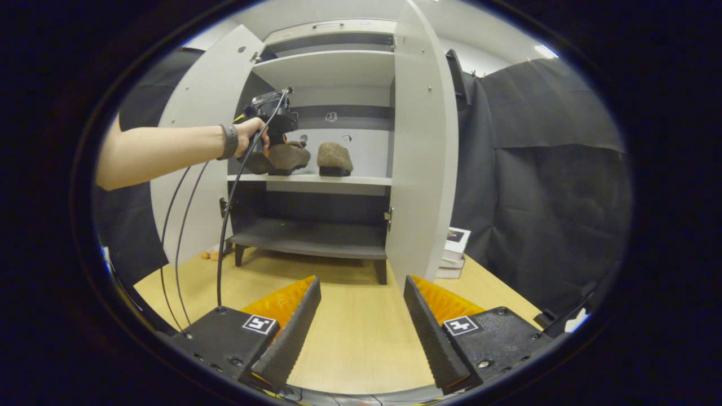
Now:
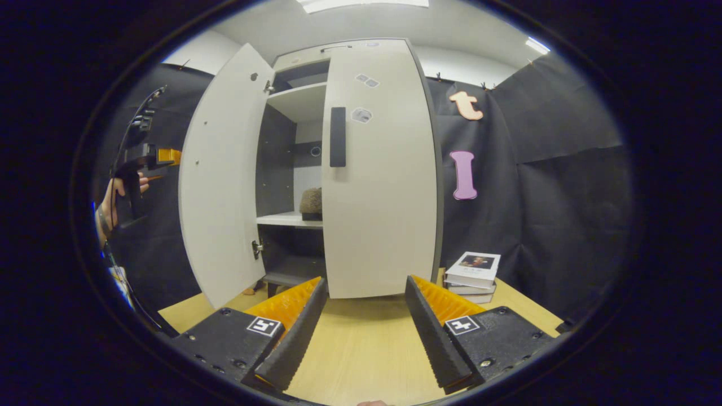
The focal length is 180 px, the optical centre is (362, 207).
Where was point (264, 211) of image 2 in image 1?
[236, 170]
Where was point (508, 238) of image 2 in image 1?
[480, 219]
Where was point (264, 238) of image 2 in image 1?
[233, 197]
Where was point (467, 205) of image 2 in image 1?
hidden
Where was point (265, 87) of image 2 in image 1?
[252, 57]
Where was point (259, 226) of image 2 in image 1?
[229, 184]
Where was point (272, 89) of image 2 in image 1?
[258, 59]
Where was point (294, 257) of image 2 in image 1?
[262, 220]
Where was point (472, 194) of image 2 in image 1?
hidden
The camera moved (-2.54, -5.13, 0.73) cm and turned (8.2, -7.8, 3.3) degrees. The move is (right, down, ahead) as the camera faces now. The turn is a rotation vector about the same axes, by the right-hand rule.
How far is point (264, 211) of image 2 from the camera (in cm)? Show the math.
Same point in image 1: (236, 170)
Lens distortion: too large to triangulate
Estimated depth ≈ 50.7 cm
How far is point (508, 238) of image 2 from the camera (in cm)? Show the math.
Same point in image 1: (480, 219)
Lens distortion: too large to triangulate
Estimated depth ≈ 84.1 cm
